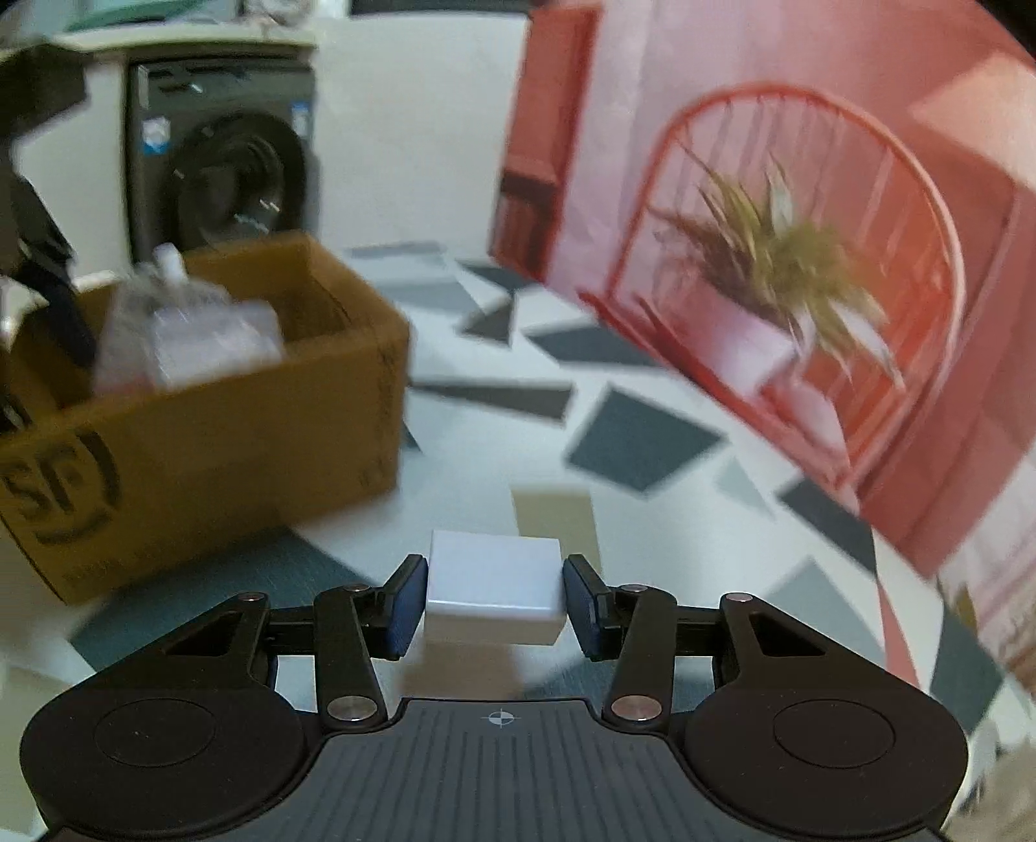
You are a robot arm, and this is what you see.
Is the dark washing machine located at [221, 169] positioned nearer to the camera than the white block located at [493, 583], or farther away from it? Answer with closer or farther.
Answer:
Farther.
Say whether the dark washing machine located at [221, 169] appears up or down from the white block located at [493, 583] in the image.
Answer:
Up.
Which vertical direction in the frame gets the box located at [214, 441] over to the dark washing machine located at [221, 169]?
Answer:
Up.
Which way must the dark washing machine located at [221, 169] move to reach the white block located at [493, 583], left or right?
Answer:
Right.
Is the dark washing machine located at [221, 169] supposed to come closer to the camera or go farther from the camera to get to the box located at [214, 441]?
Answer:
Closer.
Does the white block located at [493, 583] stay within the width that fits between gripper fingers opened to 2 centimeters?
Answer:
No.
Compared to the box located at [214, 441], does the white block located at [493, 583] lie to the left or the right in this wrist-camera image?
Answer:
Right.
